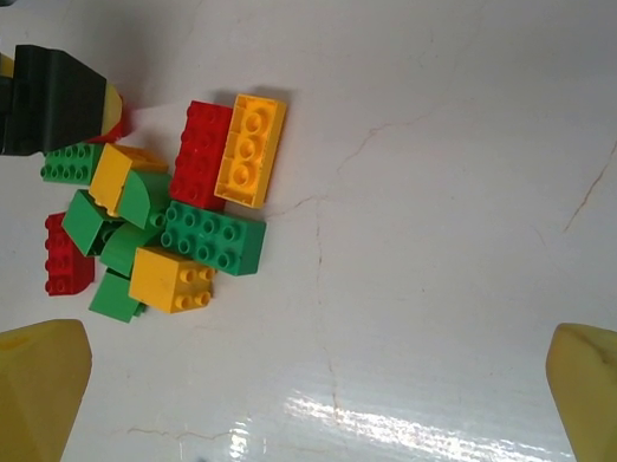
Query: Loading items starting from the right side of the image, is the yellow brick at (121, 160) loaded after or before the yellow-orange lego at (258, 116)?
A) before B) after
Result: B) after
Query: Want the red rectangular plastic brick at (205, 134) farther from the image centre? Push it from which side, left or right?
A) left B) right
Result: B) right
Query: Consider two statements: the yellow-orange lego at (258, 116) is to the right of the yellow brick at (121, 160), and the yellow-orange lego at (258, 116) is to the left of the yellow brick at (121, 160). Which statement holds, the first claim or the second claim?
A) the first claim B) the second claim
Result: A) the first claim
